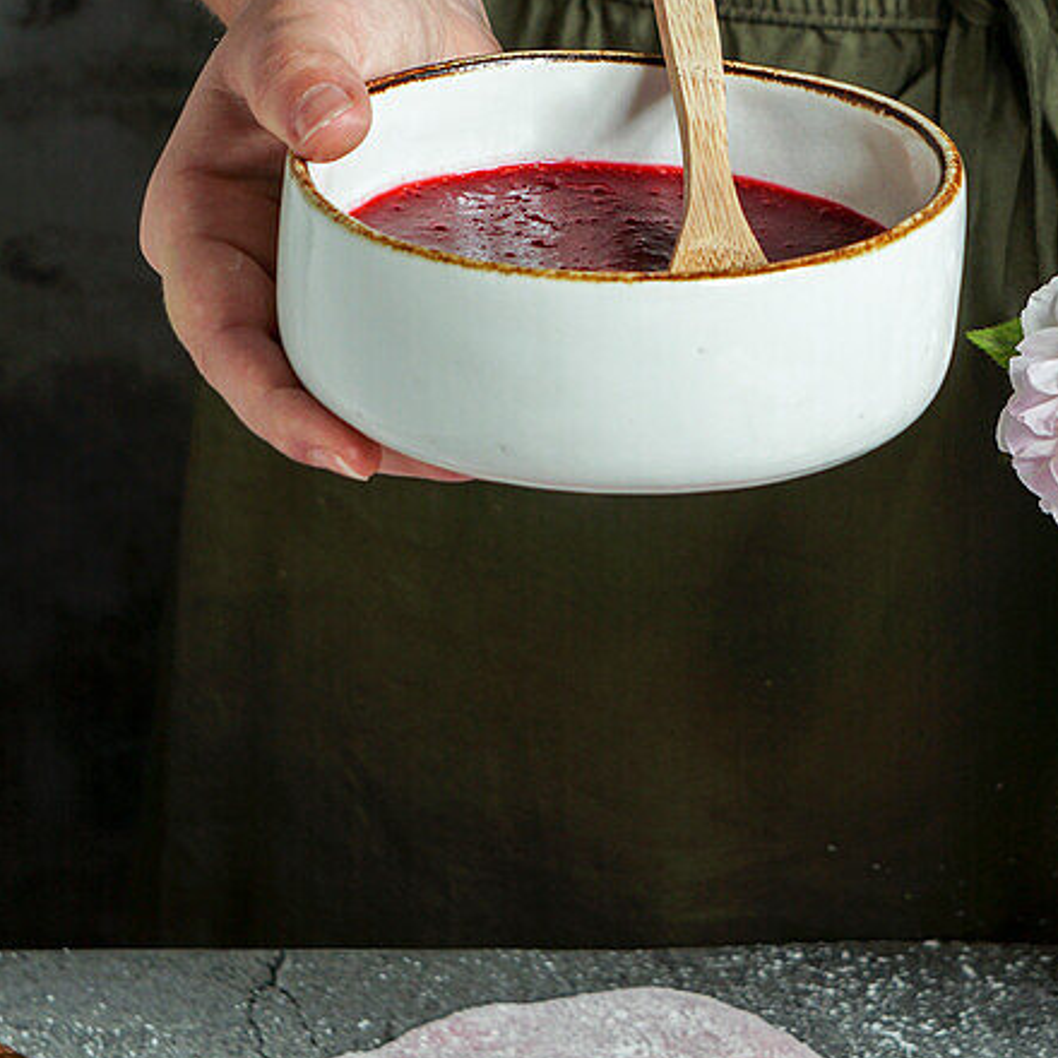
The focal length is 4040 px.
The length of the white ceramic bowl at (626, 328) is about 143 mm.
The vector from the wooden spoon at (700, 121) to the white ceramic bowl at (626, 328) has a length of 83 mm.
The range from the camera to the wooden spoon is 894 mm.
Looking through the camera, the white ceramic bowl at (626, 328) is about 822 mm away.
